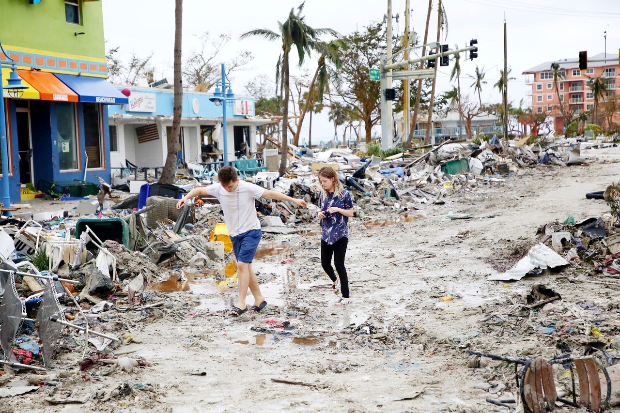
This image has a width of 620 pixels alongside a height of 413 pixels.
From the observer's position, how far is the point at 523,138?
36.4m

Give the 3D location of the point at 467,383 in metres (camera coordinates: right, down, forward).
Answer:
(1.13, 1.26, 4.24)

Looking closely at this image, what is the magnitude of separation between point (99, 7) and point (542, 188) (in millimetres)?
15940

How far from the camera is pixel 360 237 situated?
12.5 meters

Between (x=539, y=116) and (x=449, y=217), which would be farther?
(x=539, y=116)

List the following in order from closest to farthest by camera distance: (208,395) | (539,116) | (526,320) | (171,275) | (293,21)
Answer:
(208,395) → (526,320) → (171,275) → (293,21) → (539,116)

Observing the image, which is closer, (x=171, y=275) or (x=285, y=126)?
(x=171, y=275)

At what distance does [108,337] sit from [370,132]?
152 ft

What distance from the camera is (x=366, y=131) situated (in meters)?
50.3

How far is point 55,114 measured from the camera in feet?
60.8

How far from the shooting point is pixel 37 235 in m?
8.38

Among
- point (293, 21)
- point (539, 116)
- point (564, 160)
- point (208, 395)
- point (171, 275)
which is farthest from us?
point (539, 116)

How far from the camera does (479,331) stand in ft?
17.8

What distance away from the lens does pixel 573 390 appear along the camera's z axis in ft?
11.5

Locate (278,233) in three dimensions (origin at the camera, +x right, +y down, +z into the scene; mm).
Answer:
(-703, 611, 13352)

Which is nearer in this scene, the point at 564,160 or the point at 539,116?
the point at 564,160

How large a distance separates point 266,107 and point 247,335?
2274 inches

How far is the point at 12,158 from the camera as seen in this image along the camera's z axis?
663 inches

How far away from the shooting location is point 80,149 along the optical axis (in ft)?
64.1

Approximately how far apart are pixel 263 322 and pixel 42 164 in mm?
14836

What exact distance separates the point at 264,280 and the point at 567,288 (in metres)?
4.18

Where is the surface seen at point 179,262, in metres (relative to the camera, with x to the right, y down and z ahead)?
(-2.19, 0.95, 10.01)

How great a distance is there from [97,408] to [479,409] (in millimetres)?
2473
